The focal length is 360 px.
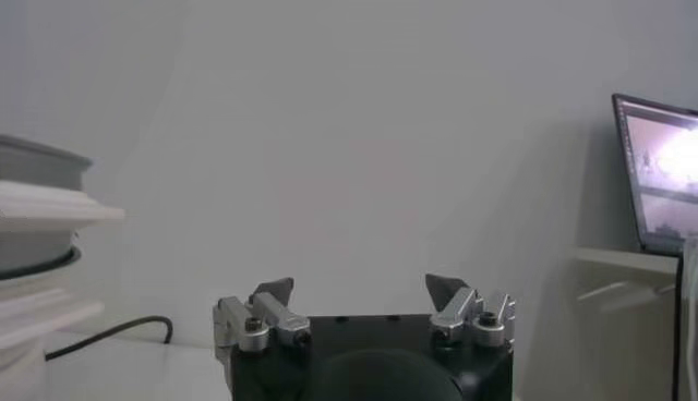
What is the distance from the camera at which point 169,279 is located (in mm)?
500

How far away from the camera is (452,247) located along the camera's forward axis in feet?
1.852

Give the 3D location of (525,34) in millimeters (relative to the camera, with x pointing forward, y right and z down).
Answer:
(594, 290, -288)

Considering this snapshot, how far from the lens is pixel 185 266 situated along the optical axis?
0.503 meters

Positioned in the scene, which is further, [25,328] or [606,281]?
[606,281]

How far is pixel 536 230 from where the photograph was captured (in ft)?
1.928

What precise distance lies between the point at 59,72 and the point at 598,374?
0.918 m

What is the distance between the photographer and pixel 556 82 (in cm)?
60.3

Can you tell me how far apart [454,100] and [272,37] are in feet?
0.968

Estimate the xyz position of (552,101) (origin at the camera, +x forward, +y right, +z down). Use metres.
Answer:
(0.601, 0.339, -0.177)

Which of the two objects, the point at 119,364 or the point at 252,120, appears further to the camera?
the point at 252,120

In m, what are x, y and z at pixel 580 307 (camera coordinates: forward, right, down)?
(0.582, 0.375, 0.165)

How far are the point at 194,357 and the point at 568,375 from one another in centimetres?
57.8

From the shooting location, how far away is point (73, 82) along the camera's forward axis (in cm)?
48.6

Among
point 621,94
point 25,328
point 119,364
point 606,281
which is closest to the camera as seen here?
point 25,328

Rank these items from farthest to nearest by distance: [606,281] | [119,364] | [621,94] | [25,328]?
[621,94]
[606,281]
[119,364]
[25,328]

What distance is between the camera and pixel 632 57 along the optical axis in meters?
0.629

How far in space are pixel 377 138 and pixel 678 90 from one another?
0.570m

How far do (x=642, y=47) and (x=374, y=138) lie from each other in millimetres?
522

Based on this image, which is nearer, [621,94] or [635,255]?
[635,255]

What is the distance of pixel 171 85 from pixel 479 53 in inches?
18.66

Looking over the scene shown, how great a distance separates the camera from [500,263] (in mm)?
575

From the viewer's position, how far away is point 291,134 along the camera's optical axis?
0.529m
